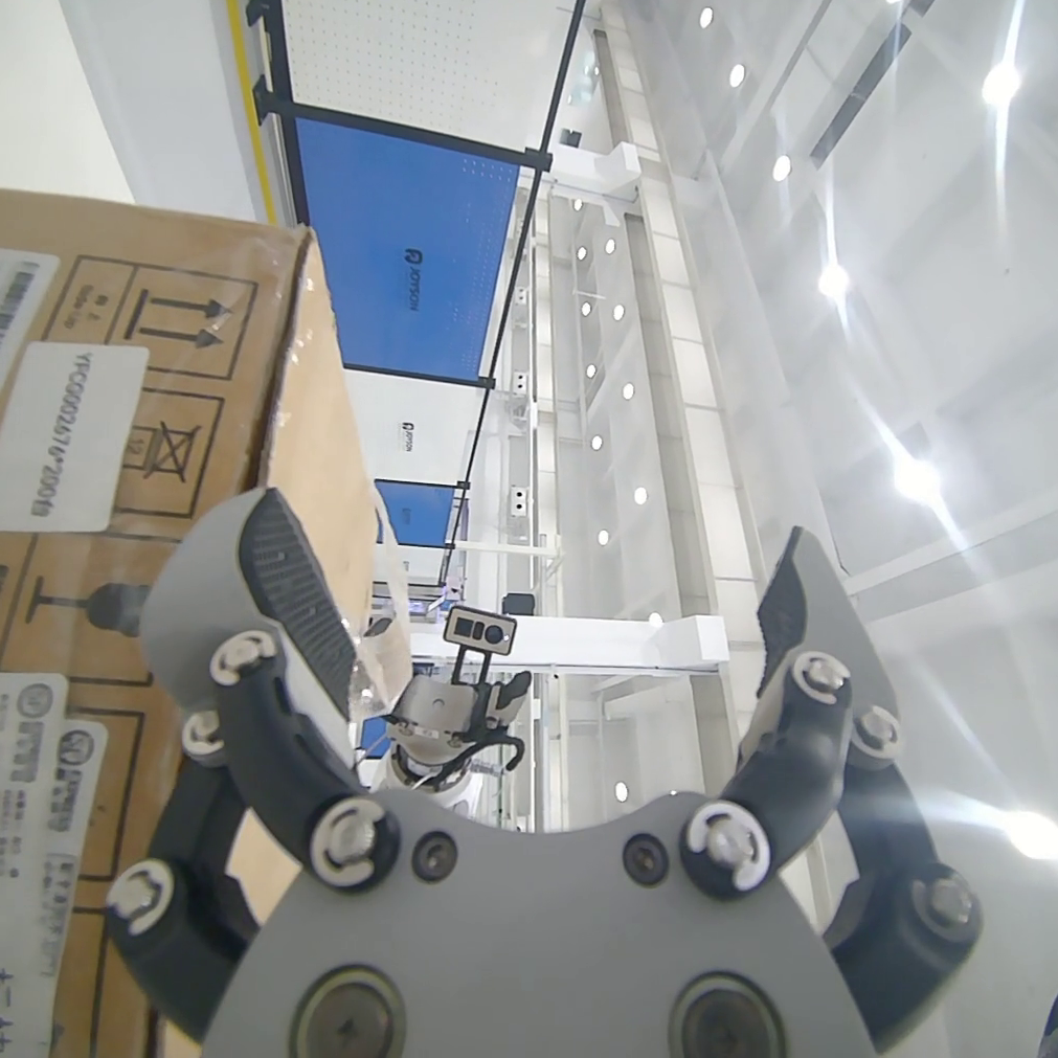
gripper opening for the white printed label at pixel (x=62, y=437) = 3.0 centimetres
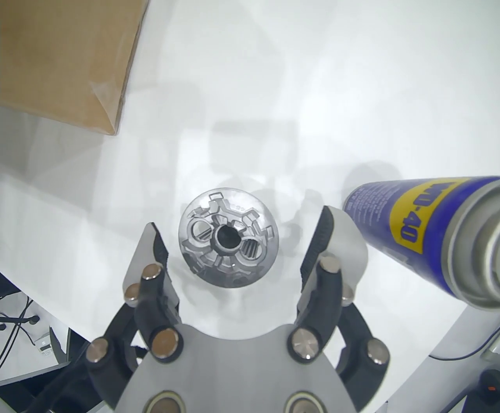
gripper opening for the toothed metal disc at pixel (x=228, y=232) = 5.9 centimetres
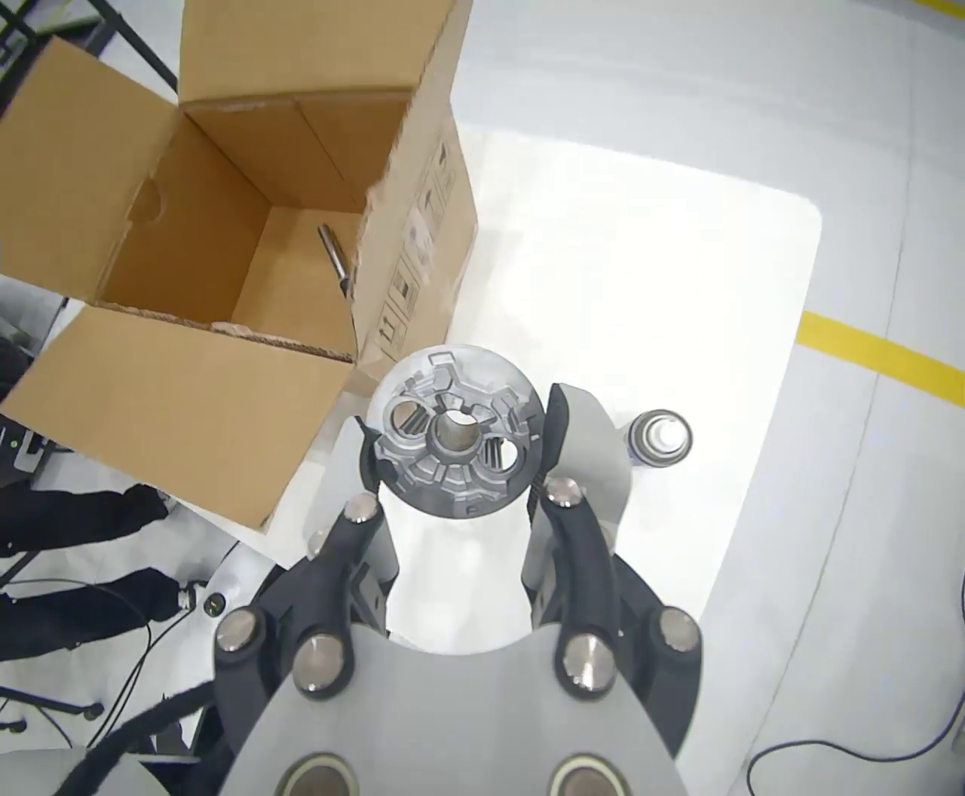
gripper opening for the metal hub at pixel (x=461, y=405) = 5.3 centimetres
